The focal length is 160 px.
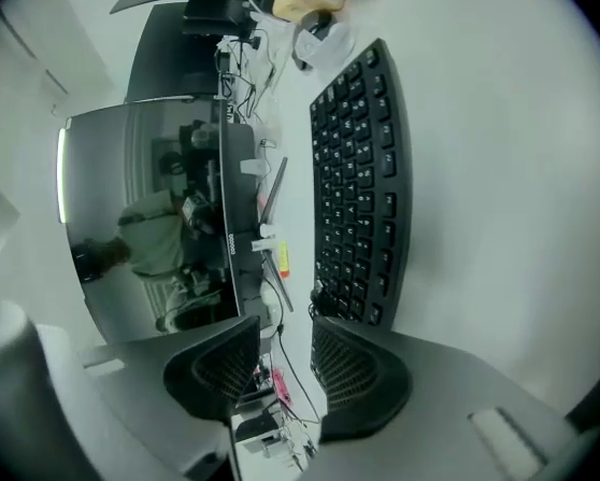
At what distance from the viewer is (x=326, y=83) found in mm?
155

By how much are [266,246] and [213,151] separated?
24.1 centimetres

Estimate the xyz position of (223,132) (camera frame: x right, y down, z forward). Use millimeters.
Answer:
(-152, -216, 266)

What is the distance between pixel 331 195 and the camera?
0.489 ft

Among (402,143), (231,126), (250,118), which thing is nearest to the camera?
(402,143)

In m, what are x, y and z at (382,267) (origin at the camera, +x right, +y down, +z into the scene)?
(0.065, 0.021, 0.121)

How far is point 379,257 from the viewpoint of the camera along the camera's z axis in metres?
0.12

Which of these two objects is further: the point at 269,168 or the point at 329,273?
the point at 269,168

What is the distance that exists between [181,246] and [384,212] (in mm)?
335

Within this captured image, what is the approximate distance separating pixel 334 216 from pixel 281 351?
1.872 feet

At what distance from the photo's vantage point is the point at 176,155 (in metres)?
0.23

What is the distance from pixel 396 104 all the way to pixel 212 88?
0.69 m

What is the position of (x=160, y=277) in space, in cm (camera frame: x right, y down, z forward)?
(-27.5, 7.6, 25.6)

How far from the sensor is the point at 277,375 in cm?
60.2

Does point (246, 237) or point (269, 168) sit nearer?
point (269, 168)

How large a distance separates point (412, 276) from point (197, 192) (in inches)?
13.83

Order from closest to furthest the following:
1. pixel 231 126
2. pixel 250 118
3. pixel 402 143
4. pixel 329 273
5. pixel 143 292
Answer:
pixel 402 143
pixel 329 273
pixel 143 292
pixel 231 126
pixel 250 118

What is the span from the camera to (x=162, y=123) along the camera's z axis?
0.20m

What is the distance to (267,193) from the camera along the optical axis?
1.225 ft

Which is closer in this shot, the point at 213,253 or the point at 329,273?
the point at 329,273

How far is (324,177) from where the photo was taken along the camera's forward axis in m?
0.15

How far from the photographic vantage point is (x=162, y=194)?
235 millimetres

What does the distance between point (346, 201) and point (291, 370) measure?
22.66 inches
